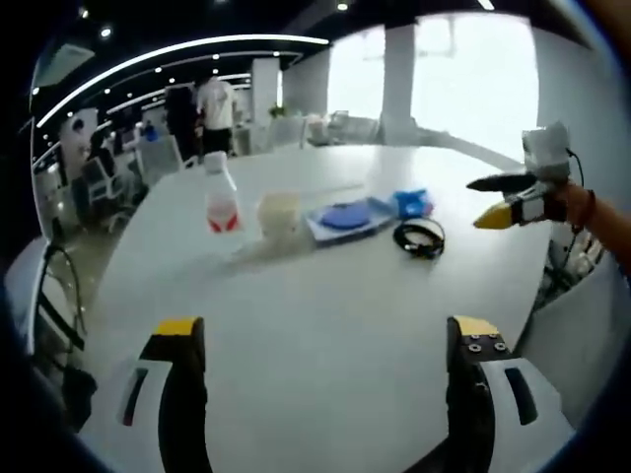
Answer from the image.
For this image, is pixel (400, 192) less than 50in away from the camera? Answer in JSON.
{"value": true}

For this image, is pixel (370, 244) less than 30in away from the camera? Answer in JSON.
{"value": true}

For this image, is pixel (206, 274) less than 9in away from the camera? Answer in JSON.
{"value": false}

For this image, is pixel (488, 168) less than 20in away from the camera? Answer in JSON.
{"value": false}

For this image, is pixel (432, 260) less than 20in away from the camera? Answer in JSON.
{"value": true}

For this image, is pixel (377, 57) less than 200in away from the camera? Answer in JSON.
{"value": true}

